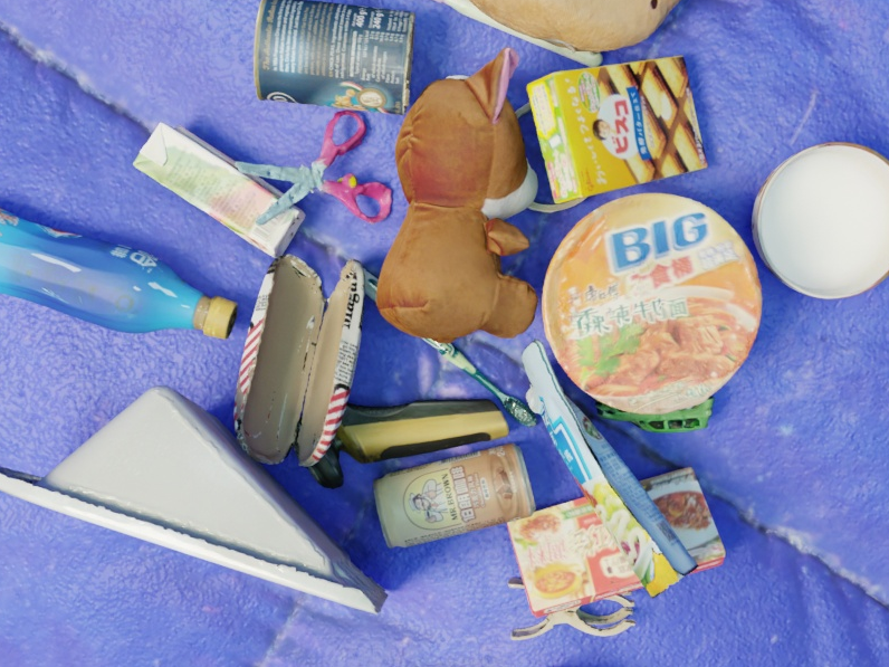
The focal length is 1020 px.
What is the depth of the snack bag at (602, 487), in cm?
73.7
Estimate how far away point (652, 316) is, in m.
0.693
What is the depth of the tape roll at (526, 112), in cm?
78.6
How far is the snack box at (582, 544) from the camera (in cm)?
79.1
